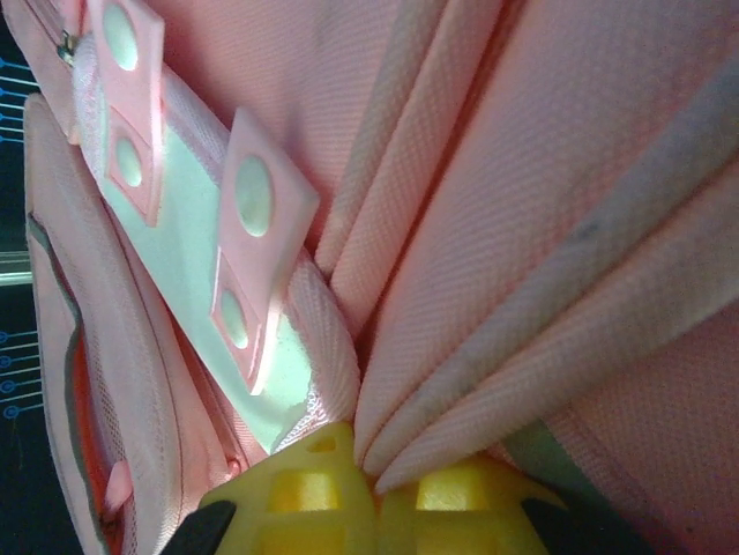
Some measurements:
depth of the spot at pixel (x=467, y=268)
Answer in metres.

Approx. 0.064 metres

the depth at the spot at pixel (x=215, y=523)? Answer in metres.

Approx. 0.058 metres

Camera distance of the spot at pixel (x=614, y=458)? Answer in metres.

Approx. 0.064 metres

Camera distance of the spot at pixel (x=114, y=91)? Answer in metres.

Approx. 0.113 metres

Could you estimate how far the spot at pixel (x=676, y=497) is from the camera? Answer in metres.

Approx. 0.061 metres

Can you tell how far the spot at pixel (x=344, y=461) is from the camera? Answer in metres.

Approx. 0.074 metres

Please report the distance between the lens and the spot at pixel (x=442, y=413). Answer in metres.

Approx. 0.068 metres

